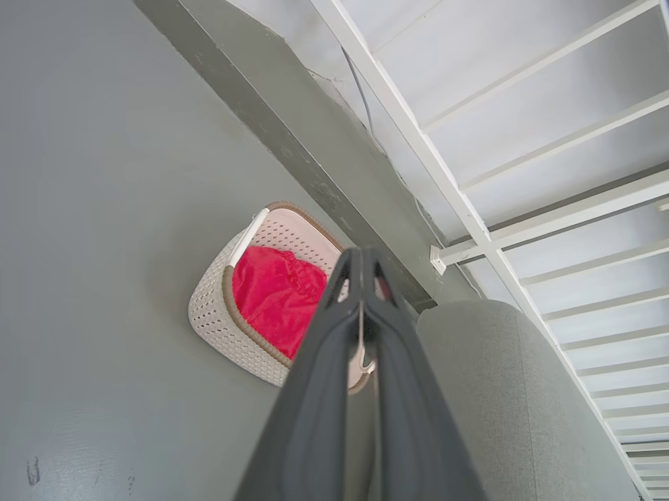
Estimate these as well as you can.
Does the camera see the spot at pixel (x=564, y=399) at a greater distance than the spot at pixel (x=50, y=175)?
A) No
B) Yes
B) Yes
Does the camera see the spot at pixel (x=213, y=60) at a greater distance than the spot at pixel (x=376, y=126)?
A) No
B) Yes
A) No
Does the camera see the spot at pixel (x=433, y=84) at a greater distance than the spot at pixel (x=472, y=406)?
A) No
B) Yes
B) Yes
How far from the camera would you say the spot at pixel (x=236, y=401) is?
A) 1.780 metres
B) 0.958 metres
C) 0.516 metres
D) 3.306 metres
C) 0.516 metres
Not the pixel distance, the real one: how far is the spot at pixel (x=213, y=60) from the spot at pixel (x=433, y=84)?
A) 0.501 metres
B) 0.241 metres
A) 0.501 metres
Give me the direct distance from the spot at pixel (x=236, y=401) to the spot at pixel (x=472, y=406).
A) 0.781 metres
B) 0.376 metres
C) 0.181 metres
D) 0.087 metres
B) 0.376 metres
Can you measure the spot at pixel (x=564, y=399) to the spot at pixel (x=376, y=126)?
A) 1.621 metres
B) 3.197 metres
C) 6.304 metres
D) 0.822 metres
D) 0.822 metres
